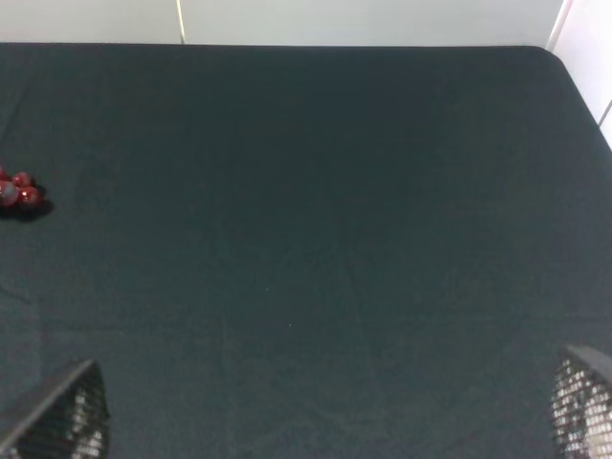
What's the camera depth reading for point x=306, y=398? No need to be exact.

38 cm

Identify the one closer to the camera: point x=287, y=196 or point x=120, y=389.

Point x=120, y=389

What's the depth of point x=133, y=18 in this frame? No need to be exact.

63 cm

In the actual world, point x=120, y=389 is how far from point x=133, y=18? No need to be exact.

42 cm

